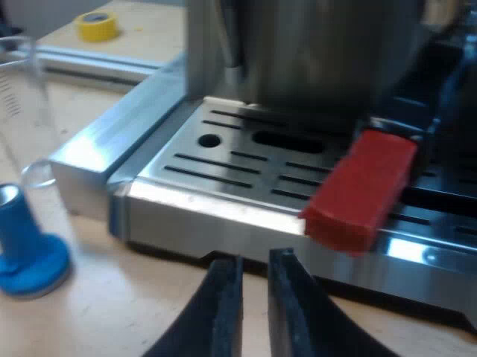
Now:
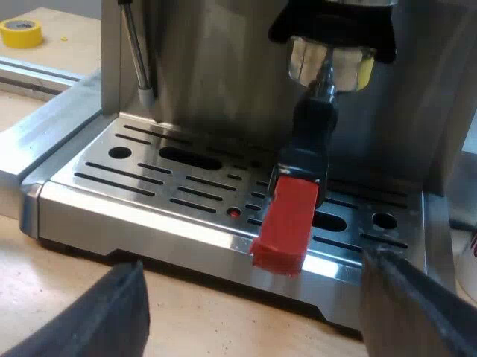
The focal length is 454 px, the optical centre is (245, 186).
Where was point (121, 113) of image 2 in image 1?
[206, 97]
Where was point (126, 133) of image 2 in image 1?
[214, 119]
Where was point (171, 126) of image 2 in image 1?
[262, 107]
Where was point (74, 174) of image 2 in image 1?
[163, 168]
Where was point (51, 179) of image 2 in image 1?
[138, 175]
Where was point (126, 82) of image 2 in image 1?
[210, 62]
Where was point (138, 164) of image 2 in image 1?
[230, 152]
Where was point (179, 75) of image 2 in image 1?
[271, 46]
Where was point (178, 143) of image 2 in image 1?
[271, 125]
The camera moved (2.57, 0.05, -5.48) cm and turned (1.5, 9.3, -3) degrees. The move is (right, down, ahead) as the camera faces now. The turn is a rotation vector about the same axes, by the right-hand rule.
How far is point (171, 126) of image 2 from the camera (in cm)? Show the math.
Match in image 1: (262, 107)
Lens distortion: small
With the camera's turn undone = (262, 107) rotated by (-1.5, -9.3, 3) degrees = (192, 118)
Disparity in x = 192 - 171 = 21 px
Pixels from centre = 192 - 245 = -53 px
Depth = (focal length * move right - pixels from centre * move ahead) / disparity = (454 * 2.57 - (-53) * (-5.48)) / 21 = (1166.78 - 290.44) / 21 = 876.34 / 21 = 41.7 cm
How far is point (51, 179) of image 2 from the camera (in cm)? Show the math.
Match in image 1: (138, 175)
Lens distortion: small
With the camera's turn undone = (138, 175) rotated by (-1.5, -9.3, 3) degrees = (57, 179)
Disparity in x = 57 - 51 = 6 px, too small to triangulate
Depth by eye: about 34.7 cm
